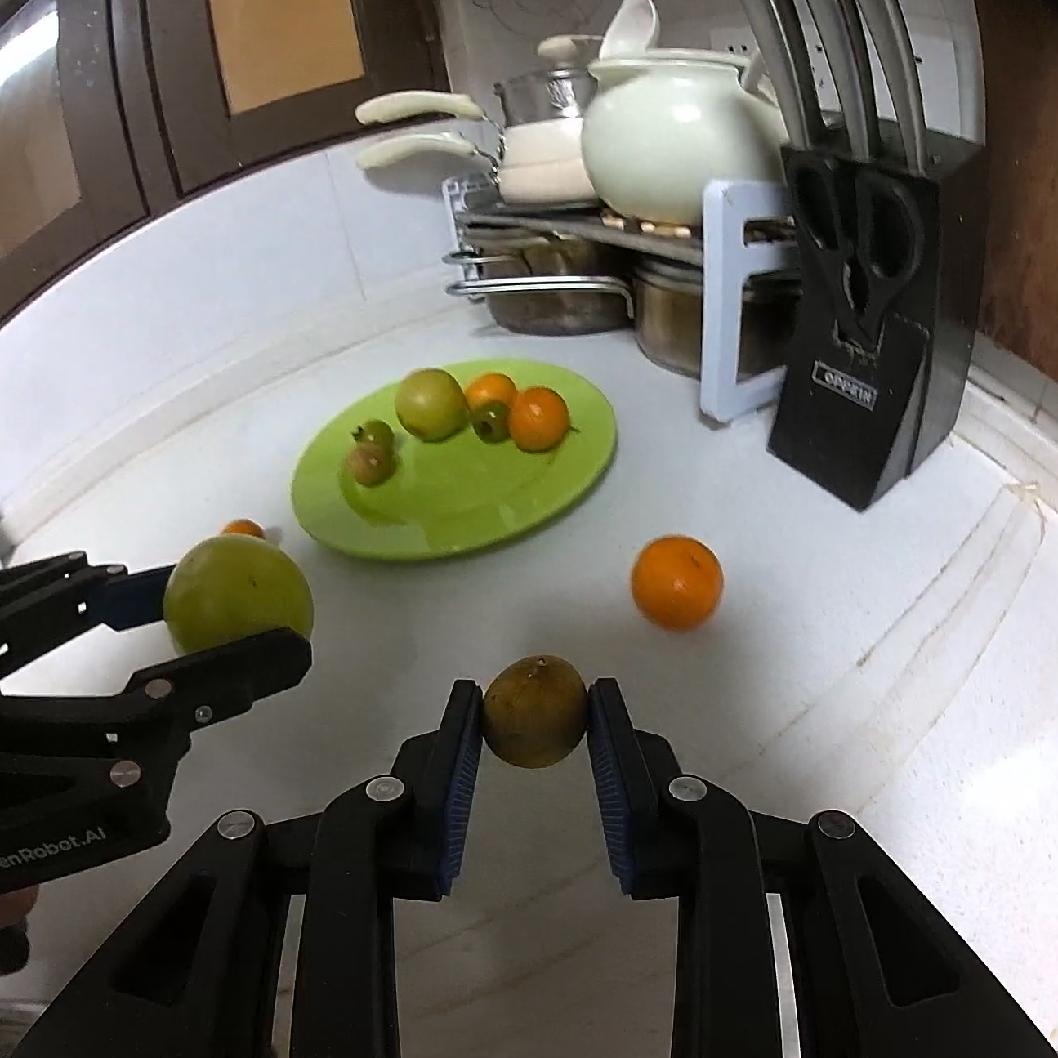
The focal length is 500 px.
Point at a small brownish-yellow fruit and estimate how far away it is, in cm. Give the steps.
Position in the image: (533, 709)
Endpoints: (534, 656), (534, 768)
Apparent span = 768 − 656 = 112 px
Physical span ≈ 2.6 cm
Depth = focal length × physical span / apparent span = 500 × 2.6 / 112 = 11.6 cm
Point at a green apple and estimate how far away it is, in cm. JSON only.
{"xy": [234, 587], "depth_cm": 12.1}
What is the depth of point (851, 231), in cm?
16.0
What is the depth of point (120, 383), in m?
0.41
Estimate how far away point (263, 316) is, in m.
0.47
